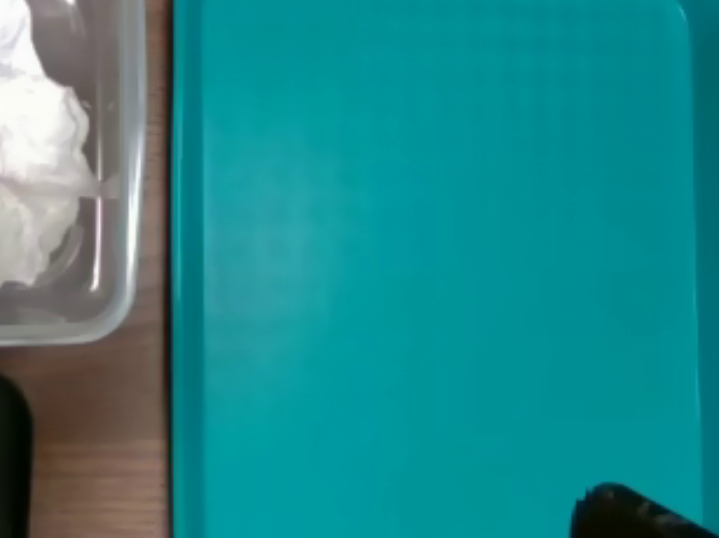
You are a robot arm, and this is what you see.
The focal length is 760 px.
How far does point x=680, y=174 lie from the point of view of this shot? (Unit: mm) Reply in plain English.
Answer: From the lens, point x=680, y=174 is about 456 mm away.
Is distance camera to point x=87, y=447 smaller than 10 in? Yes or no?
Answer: No
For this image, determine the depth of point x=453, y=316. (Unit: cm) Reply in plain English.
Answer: From the viewpoint of this photo, point x=453, y=316 is 40.9 cm away.
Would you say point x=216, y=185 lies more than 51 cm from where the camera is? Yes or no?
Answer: No
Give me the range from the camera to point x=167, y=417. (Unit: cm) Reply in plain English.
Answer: From the viewpoint of this photo, point x=167, y=417 is 36.0 cm away.
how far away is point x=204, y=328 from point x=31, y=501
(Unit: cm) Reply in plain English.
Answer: Between point x=31, y=501 and point x=204, y=328, the distance is 11.5 cm.
